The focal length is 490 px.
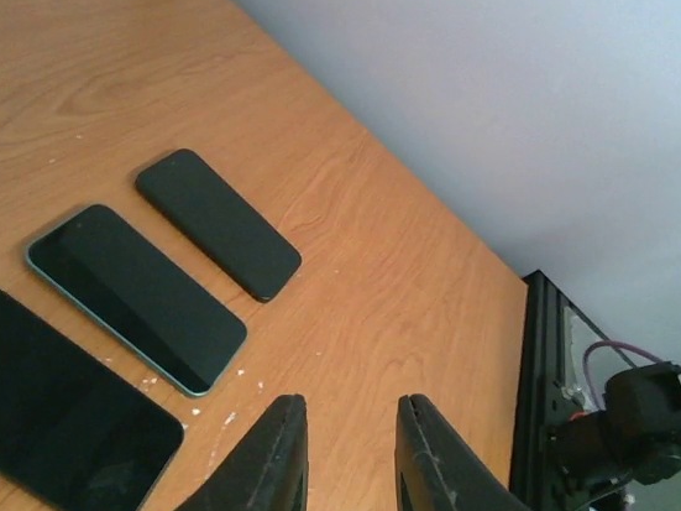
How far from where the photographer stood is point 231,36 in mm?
594

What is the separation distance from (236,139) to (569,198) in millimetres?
476

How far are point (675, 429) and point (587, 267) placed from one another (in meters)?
0.365

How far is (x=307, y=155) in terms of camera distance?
54.9 centimetres

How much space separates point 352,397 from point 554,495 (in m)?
0.239

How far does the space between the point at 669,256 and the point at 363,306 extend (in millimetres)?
494

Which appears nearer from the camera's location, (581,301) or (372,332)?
(372,332)

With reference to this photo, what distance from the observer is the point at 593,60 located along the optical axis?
58.4 centimetres

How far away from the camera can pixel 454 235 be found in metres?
0.658

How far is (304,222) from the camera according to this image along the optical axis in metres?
0.485

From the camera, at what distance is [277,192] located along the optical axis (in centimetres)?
48.5

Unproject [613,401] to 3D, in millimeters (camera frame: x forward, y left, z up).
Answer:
(448, -255, -136)

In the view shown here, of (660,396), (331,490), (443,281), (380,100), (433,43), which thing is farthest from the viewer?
(380,100)

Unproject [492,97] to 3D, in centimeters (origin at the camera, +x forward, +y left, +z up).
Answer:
(64.9, -20.7, 21.5)

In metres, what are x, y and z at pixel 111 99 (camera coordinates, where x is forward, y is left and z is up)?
(0.418, 0.200, 0.136)

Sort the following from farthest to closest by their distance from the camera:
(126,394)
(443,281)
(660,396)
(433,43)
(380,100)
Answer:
(380,100)
(433,43)
(443,281)
(660,396)
(126,394)

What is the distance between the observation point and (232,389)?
1.118 ft

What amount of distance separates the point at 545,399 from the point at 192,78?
527 mm

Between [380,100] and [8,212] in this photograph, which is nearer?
[8,212]

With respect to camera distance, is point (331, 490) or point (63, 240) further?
point (331, 490)

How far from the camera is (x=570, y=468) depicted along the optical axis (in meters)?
0.485

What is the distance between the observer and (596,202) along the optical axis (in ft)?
2.215

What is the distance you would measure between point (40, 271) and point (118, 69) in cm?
23.3
